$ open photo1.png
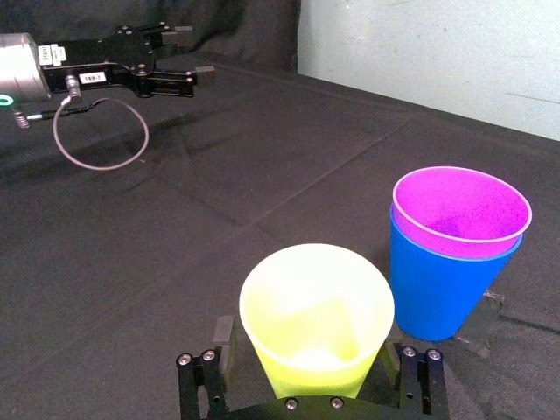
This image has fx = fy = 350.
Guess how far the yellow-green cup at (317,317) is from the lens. 18.5 cm
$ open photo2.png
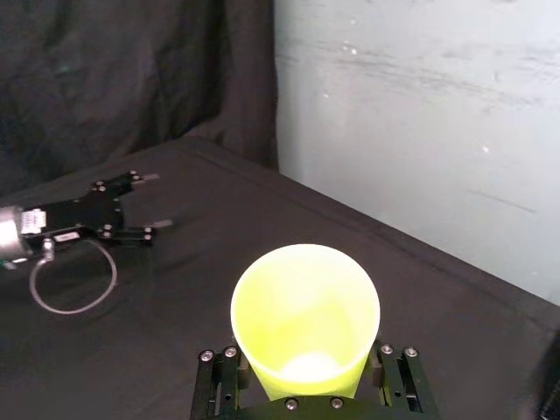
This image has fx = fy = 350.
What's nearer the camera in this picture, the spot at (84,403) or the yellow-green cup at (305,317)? The yellow-green cup at (305,317)
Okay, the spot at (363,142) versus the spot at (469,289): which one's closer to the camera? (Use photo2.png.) The spot at (469,289)
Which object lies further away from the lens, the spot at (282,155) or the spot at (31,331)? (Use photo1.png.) The spot at (282,155)
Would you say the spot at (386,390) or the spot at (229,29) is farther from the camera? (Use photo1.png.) The spot at (229,29)
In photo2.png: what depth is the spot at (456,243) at 75.9 cm
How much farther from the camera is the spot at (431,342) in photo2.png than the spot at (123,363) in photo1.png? 15.1 cm
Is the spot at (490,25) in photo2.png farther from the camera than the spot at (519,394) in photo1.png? Yep
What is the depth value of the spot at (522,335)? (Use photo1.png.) 21.3 cm
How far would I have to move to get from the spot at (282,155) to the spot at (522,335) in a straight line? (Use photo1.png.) 28.4 cm
